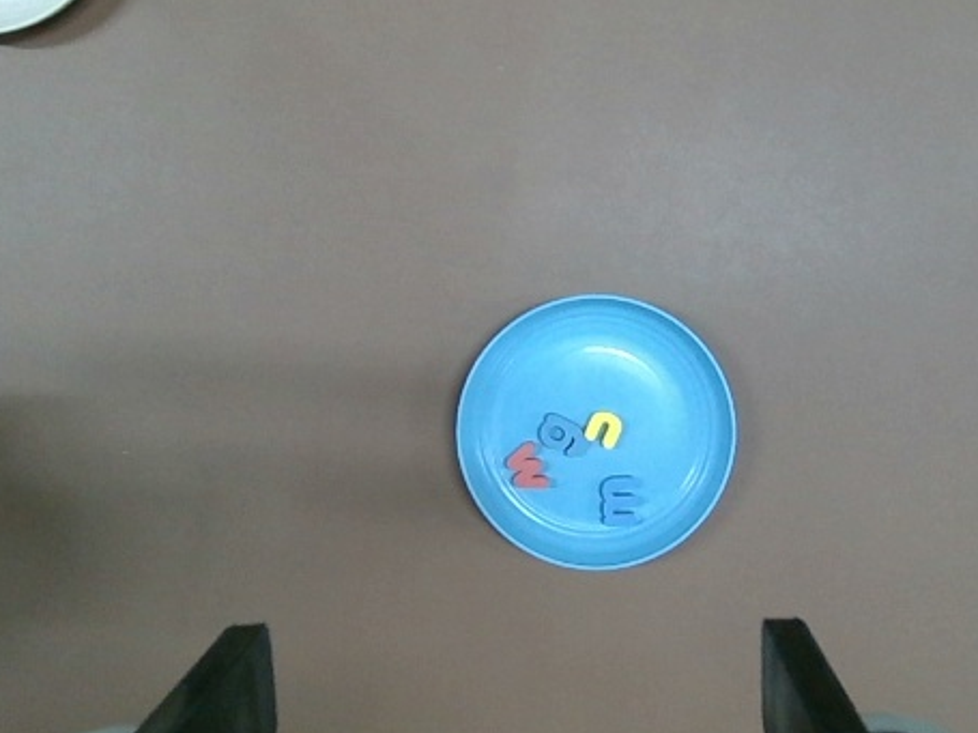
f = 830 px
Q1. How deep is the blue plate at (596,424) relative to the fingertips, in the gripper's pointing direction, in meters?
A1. About 0.439 meters.

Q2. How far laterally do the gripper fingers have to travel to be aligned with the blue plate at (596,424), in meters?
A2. About 0.031 meters to the right.

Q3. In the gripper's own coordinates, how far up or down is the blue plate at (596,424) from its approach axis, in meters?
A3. It's 0.060 meters down.

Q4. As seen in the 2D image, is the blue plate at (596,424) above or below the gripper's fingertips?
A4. In the 2D image, the blue plate at (596,424) is above the gripper's fingertips.

